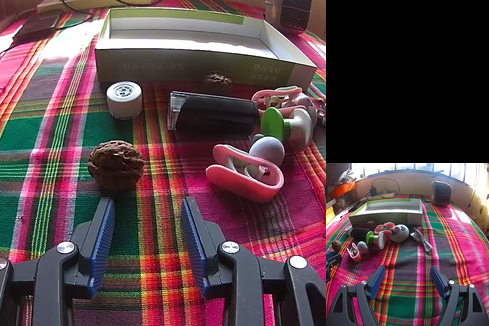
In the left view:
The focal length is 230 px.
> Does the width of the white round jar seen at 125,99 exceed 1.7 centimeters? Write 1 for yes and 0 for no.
1
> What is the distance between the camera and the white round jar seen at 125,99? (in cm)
16.6 centimeters
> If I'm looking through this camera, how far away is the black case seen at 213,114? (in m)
0.152 meters
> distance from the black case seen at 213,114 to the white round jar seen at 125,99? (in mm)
65 millimeters
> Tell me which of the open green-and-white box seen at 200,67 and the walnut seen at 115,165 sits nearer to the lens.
the walnut
